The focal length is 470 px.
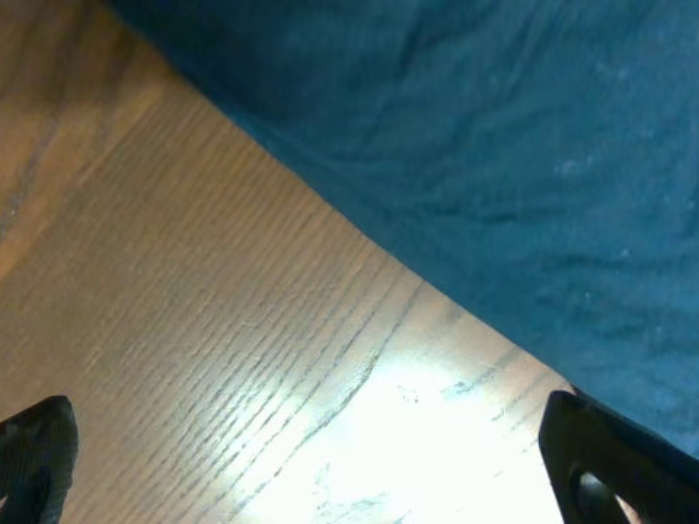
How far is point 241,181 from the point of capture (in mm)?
212

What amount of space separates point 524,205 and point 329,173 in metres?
0.092

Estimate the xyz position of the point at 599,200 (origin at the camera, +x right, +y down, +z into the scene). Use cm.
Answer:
(11.6, -2.9, 23.1)

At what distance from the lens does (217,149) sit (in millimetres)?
208

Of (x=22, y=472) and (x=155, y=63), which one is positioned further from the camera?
(x=155, y=63)

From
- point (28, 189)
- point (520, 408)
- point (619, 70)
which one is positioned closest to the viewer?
point (28, 189)

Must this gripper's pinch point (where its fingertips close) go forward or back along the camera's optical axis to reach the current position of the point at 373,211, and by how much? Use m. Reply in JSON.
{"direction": "forward", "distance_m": 0.125}

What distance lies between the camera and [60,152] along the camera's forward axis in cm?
19.4

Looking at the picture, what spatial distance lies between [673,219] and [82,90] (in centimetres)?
27.9

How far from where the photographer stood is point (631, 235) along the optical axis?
23.9 cm

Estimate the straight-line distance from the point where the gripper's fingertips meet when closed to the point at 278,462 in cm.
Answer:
16.2

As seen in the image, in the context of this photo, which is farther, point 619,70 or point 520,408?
point 520,408

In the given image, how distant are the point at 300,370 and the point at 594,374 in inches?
5.88

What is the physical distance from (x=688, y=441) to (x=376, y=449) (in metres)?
0.167

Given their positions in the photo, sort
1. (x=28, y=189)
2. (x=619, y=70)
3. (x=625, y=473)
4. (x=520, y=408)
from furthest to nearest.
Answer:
1. (x=520, y=408)
2. (x=619, y=70)
3. (x=28, y=189)
4. (x=625, y=473)

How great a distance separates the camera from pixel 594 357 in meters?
0.250

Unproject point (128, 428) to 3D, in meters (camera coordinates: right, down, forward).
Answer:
(-0.107, 0.081, 0.220)

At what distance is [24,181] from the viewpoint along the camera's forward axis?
0.193m

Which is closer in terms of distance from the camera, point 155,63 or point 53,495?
point 53,495

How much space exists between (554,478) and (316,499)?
18.4cm

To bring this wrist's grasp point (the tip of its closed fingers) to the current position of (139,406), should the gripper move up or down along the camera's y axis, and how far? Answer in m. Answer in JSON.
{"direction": "down", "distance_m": 0.036}

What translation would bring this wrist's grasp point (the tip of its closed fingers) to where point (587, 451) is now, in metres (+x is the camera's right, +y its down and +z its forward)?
(0.048, -0.003, -0.013)

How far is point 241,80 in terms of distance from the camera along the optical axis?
0.649 feet

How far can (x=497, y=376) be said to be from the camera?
256 mm

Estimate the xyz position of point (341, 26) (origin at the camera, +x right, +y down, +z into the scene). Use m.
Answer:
(-0.004, -0.098, 0.195)

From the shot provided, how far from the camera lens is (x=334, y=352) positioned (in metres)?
0.235

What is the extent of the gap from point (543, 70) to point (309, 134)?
0.105m
